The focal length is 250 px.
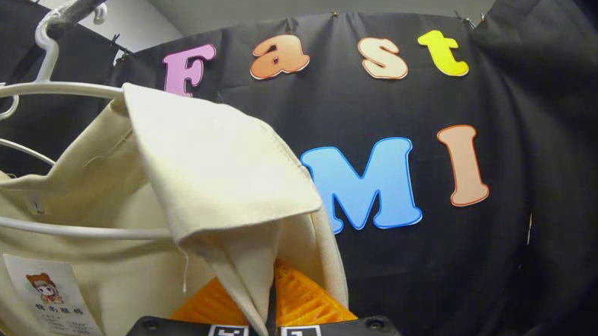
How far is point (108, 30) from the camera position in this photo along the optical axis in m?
1.107

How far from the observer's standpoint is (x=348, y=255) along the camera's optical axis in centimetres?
67.1

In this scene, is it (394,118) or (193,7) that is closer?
(394,118)

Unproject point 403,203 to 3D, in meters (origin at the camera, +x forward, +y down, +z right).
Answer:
(0.680, 0.121, 0.315)

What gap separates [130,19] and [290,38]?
1.599 meters

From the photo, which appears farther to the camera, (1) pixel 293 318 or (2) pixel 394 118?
(2) pixel 394 118

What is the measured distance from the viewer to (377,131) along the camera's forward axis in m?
0.735

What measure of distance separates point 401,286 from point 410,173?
0.404m

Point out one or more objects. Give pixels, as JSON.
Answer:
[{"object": "hanger", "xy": [40, 88]}, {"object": "small label", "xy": [51, 304]}]

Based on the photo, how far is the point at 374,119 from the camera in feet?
2.450

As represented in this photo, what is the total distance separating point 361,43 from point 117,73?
1.165 meters

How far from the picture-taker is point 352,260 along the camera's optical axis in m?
0.666

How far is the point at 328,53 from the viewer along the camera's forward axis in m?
0.836

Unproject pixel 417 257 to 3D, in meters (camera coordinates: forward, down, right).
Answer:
(0.645, 0.313, 0.376)

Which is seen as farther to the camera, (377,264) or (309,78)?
(309,78)

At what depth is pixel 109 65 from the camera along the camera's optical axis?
2.798 feet

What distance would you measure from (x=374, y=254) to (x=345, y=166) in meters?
0.316

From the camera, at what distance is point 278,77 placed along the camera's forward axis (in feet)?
2.707
